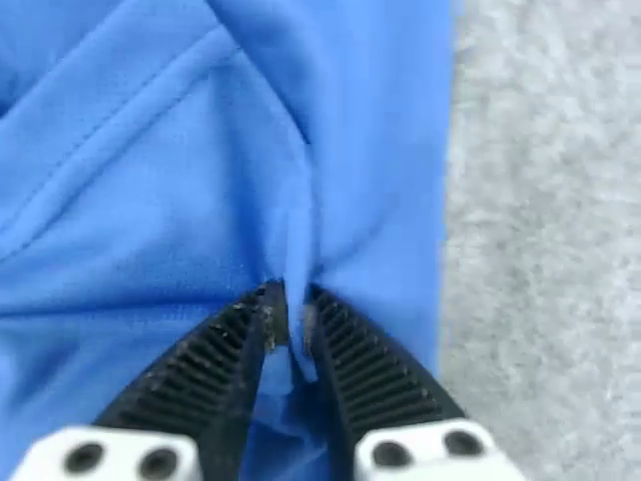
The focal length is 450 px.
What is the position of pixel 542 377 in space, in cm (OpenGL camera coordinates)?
(7.5, -4.7, -15.1)

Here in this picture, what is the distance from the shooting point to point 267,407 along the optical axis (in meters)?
0.133

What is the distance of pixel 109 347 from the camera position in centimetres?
13.1

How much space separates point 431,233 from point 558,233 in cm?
4.0

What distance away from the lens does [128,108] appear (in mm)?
122

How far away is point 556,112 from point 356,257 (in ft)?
0.223

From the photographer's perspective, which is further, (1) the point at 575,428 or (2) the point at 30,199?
(1) the point at 575,428

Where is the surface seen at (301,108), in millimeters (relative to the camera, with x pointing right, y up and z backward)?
(-3, 34, -123)

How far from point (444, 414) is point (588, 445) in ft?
0.368

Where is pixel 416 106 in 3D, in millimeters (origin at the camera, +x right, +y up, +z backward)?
(27, 34, -121)

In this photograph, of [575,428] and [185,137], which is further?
[575,428]

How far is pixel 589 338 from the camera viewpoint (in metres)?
0.148

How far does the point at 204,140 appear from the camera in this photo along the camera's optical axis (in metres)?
0.125

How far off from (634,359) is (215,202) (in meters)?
0.145

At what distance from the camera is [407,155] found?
0.407 feet

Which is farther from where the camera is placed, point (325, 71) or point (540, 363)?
point (540, 363)

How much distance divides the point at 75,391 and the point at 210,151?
0.079m

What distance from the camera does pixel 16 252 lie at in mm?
125

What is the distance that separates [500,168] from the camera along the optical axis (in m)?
0.130

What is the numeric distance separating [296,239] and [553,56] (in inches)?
3.32

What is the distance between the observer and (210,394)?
91 mm
